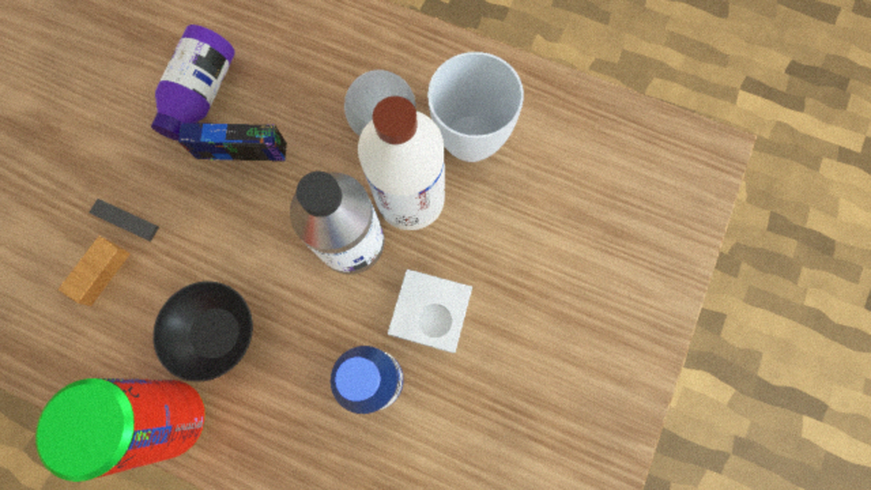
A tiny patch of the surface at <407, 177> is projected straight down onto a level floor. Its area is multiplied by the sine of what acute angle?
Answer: 31°
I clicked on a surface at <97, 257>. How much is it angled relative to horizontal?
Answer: 0°
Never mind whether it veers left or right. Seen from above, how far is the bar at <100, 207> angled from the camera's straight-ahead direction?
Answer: 61°
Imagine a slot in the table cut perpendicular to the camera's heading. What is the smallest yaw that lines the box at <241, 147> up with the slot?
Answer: 2°
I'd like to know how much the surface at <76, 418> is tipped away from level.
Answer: 0°
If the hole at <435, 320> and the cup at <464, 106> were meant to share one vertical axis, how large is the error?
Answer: 18.3 cm
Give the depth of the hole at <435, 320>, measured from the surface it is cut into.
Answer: 0.8 cm
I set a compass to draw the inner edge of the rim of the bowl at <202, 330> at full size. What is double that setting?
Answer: 8.3 cm
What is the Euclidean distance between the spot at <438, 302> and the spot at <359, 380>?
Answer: 12.6 cm
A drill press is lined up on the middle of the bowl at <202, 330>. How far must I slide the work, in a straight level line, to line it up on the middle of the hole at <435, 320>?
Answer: 20.1 cm
